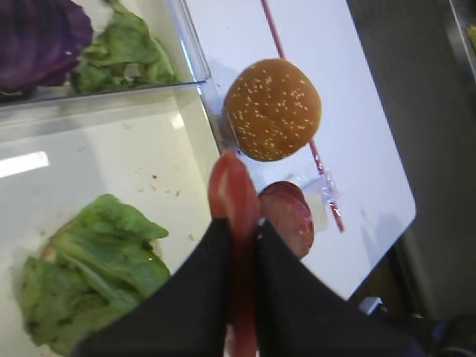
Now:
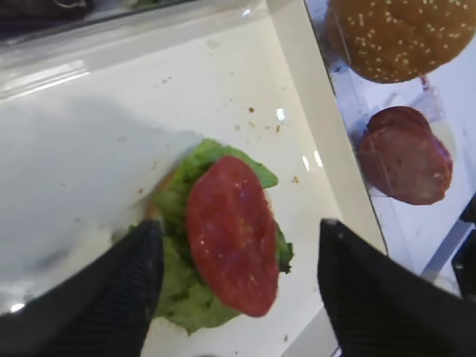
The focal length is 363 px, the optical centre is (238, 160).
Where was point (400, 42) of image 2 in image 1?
[266, 131]
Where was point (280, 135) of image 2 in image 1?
[179, 199]
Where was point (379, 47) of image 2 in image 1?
[254, 135]
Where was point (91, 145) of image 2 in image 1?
[9, 193]
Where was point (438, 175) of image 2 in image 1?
[302, 233]
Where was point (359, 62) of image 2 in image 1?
[243, 145]
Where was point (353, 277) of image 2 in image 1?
on the gripper
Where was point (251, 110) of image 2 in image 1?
[154, 177]
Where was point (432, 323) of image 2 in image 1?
on the gripper
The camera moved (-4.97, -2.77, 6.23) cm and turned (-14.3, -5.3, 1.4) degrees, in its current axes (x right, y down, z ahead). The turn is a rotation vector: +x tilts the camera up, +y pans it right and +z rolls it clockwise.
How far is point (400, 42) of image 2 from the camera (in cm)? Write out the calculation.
Same point in image 1: (266, 131)
Lens distortion: small
With the camera's turn undone = (266, 131) rotated by (14.3, 5.3, -1.4) degrees = (301, 34)
Disparity in x = 301 - 400 = -99 px
Pixels from centre = 301 - 238 = 63 px
Depth = (focal length * move right - pixels from centre * move ahead) / disparity = (363 * (-4.97) - 63 * 6.23) / (-99) = (-1804.11 - 392.49) / (-99) = -2196.6 / (-99) = 22.2 cm
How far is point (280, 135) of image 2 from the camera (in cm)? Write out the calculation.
Same point in image 1: (179, 199)
Lens distortion: small
With the camera's turn undone = (179, 199) rotated by (14.3, 5.3, -1.4) degrees = (213, 109)
Disparity in x = 213 - 280 = -67 px
Pixels from centre = 213 - 238 = -25 px
Depth = (focal length * move right - pixels from centre * move ahead) / disparity = (363 * (-4.97) - (-25) * 6.23) / (-67) = (-1804.11 - (-155.75)) / (-67) = -1648.36 / (-67) = 24.6 cm
